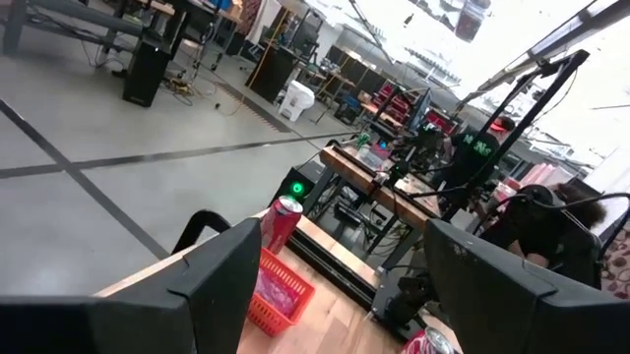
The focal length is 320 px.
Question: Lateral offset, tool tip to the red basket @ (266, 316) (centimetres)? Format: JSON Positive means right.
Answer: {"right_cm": -9.0}

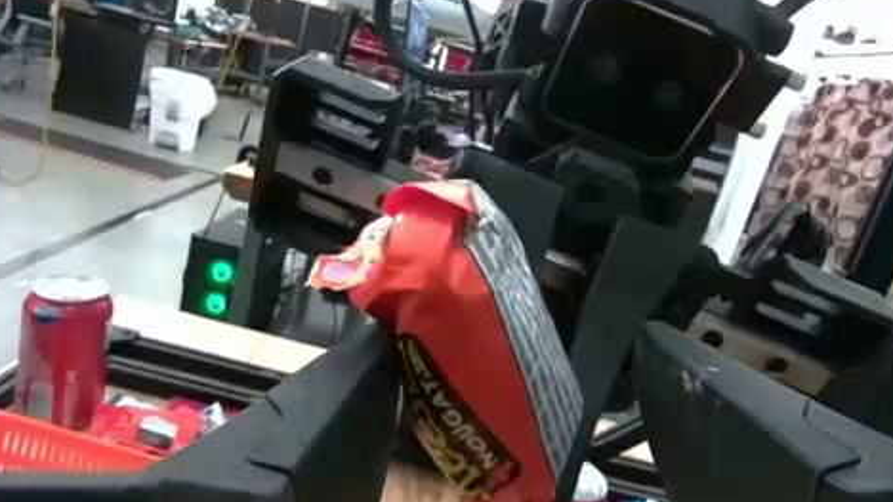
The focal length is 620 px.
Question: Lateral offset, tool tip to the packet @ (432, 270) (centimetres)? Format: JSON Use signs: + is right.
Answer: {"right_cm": -1.5}

